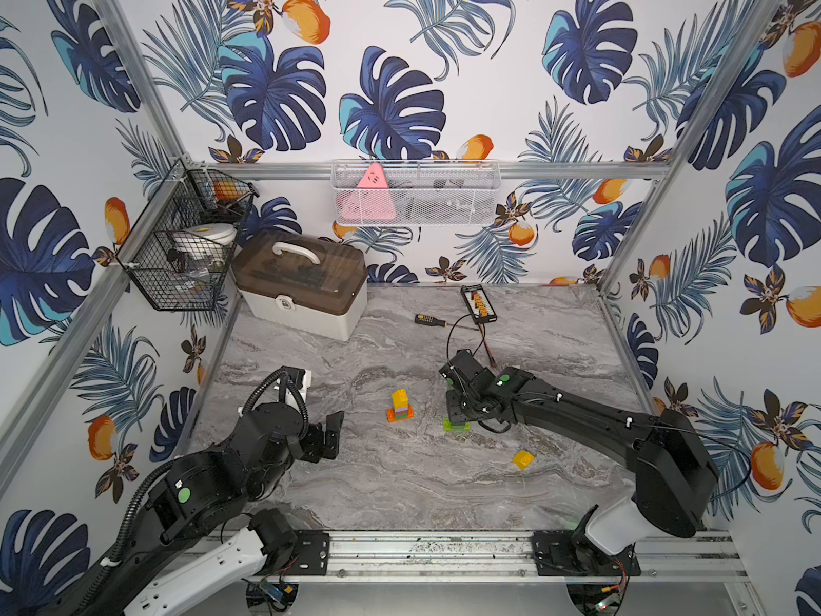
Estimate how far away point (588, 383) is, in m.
1.016
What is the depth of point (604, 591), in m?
0.716
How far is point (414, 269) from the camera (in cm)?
122.6
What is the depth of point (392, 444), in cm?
91.0
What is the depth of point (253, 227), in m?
1.095
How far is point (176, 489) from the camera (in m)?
0.432
